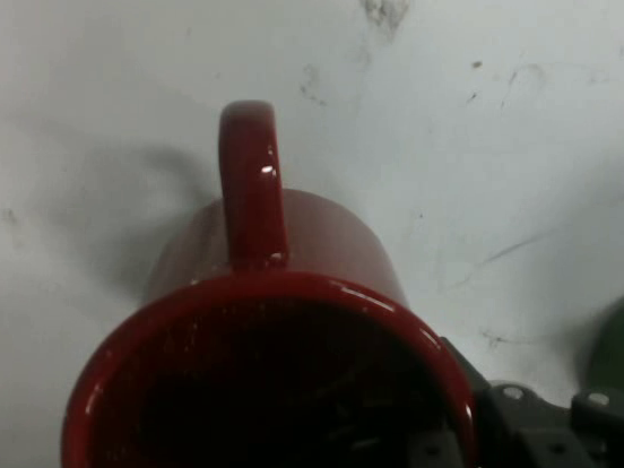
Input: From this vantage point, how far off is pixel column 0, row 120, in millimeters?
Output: Maybe 231 millimeters.
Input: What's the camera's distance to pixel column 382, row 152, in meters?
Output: Close to 0.249 meters.
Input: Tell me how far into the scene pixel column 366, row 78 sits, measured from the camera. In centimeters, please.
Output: The camera is 24.2 centimeters from pixel column 366, row 78.
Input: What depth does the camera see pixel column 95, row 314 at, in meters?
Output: Roughly 0.252 meters.
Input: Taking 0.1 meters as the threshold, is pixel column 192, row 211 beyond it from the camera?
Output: yes
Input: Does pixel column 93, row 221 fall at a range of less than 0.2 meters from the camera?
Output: no
